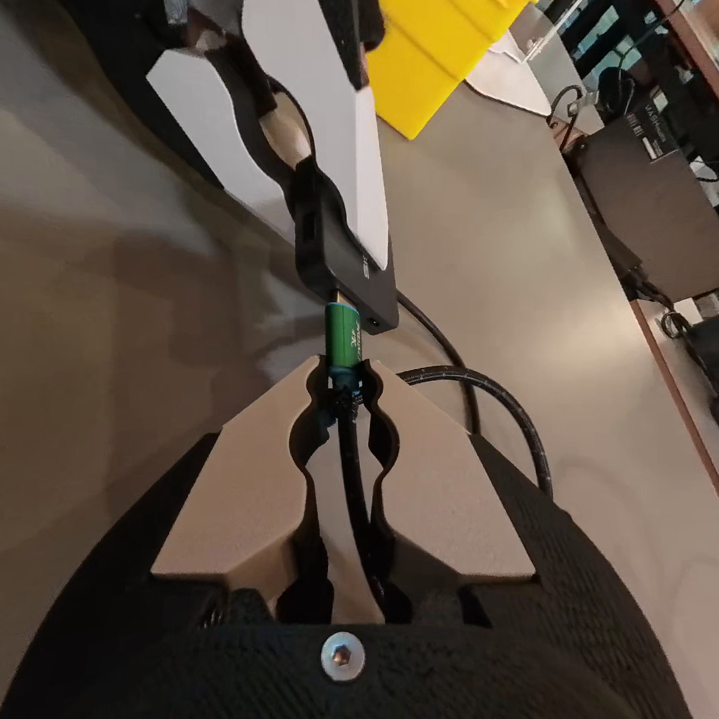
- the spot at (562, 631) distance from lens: 0.054 m
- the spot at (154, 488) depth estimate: 0.077 m
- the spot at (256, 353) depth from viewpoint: 0.170 m
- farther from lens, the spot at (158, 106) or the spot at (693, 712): the spot at (693, 712)
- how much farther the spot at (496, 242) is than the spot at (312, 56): 0.190 m
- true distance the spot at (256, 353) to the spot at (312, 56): 0.106 m
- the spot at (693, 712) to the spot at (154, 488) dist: 0.332 m
